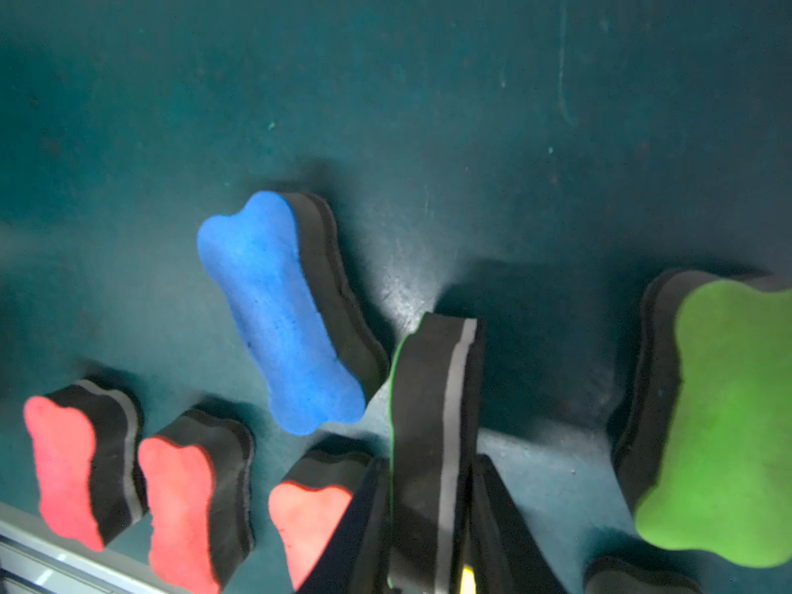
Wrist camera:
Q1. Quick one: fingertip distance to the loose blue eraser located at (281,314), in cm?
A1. 7

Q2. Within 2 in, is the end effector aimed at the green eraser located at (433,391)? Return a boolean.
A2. true

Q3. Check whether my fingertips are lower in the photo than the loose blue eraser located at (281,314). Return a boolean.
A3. true

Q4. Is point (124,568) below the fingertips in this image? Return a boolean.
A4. true

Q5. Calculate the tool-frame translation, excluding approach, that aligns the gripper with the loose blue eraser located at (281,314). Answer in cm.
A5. left 5, then up 4

